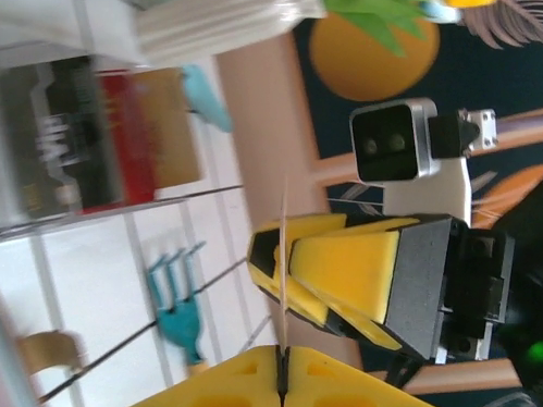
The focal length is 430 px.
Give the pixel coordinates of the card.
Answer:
[284, 264]

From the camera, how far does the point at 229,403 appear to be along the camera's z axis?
0.07 meters

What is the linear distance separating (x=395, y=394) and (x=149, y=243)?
33.9 centimetres

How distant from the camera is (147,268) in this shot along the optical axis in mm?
372

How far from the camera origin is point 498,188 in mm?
603

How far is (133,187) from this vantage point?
0.892 ft

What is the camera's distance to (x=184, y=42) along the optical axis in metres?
0.42

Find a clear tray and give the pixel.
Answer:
(95,134)

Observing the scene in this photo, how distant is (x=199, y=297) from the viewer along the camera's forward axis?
45.1cm

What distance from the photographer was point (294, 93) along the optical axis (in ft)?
2.19

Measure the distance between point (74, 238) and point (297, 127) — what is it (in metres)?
0.44

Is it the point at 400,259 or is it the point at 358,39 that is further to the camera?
the point at 358,39

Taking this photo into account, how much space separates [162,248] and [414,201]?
0.822 feet

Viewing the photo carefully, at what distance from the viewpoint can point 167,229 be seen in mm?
416

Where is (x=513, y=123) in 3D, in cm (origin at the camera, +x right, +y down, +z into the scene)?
(33.6, -11.1, 59.4)

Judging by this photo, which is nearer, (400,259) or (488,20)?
(400,259)

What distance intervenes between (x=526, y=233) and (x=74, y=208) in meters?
0.26

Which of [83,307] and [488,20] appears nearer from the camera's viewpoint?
[83,307]

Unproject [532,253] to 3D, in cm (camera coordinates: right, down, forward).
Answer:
(14.5, 2.8, 23.5)
